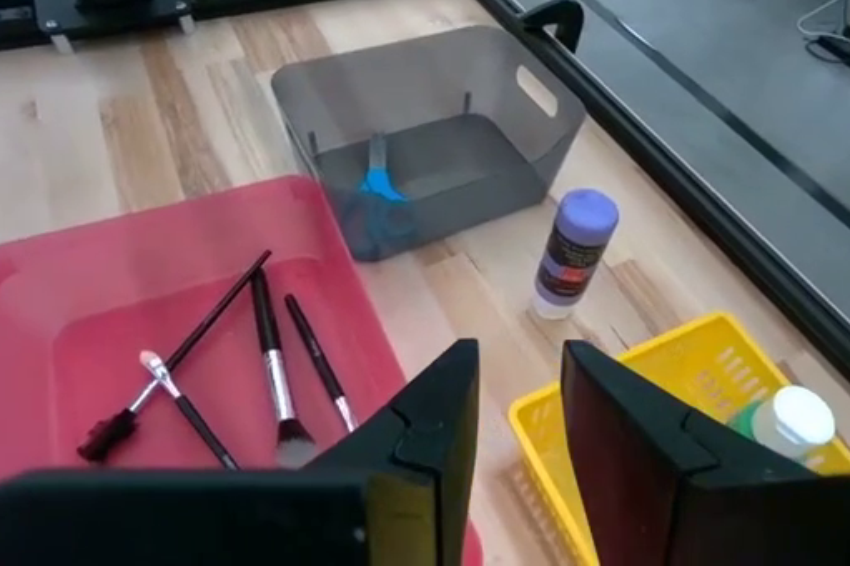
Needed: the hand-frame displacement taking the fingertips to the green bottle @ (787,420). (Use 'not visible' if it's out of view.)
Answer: 12.8 cm right / 8.9 cm down / 10.1 cm forward.
